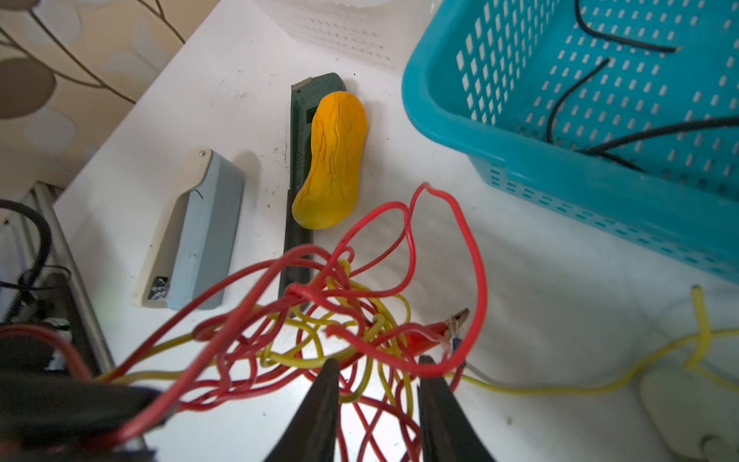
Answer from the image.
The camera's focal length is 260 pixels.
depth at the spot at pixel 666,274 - 15.5 centimeters
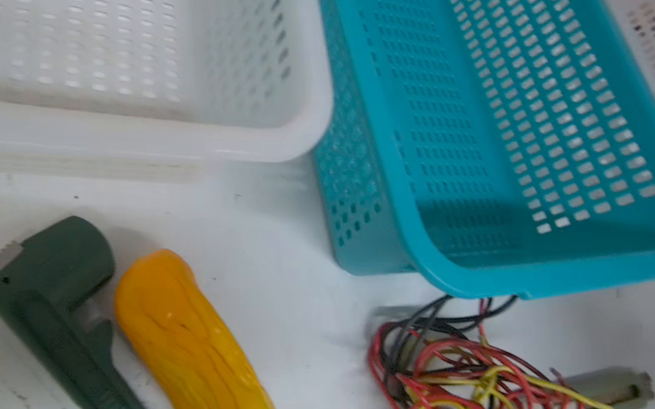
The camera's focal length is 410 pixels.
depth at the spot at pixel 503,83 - 42.2 centimeters
